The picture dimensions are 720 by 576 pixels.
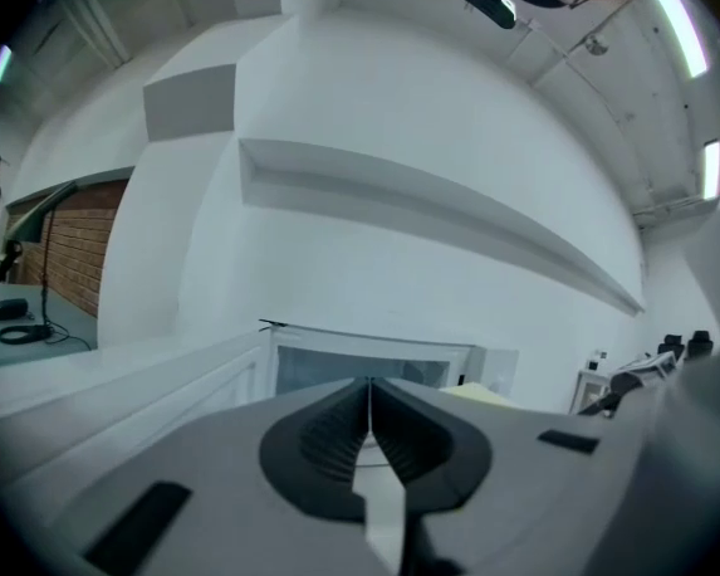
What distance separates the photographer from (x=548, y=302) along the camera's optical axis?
74.9 centimetres

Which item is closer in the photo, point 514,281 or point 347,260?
point 347,260

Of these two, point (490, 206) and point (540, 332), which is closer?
point (490, 206)

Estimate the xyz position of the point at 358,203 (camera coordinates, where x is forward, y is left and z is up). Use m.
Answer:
(0.636, 0.007, 0.300)

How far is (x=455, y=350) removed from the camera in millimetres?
294

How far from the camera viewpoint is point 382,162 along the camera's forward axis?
19.96 inches

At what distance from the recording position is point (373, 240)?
63.4 cm

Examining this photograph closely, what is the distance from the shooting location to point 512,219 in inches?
24.27

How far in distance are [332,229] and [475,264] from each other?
22.58 inches

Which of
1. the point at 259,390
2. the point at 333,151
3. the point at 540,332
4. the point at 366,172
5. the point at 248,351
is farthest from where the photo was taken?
the point at 540,332

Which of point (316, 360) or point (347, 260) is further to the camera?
point (347, 260)

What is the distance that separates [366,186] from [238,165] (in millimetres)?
437

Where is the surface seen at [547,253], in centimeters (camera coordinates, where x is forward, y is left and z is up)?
(76.7, -103.6, 19.2)

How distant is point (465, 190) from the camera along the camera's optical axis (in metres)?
0.541

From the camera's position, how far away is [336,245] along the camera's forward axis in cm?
61.5

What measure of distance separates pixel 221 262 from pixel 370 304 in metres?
0.487

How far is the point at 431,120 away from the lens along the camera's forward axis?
523mm

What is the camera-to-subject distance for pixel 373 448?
0.920 ft

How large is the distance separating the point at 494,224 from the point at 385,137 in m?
0.588

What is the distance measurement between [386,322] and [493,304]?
47.5 cm

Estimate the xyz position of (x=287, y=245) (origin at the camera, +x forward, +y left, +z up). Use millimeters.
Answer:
(593, 238, 136)

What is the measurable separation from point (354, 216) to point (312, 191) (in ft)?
0.582

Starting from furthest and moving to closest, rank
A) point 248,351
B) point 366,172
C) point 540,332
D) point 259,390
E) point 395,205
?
point 540,332 → point 395,205 → point 366,172 → point 259,390 → point 248,351
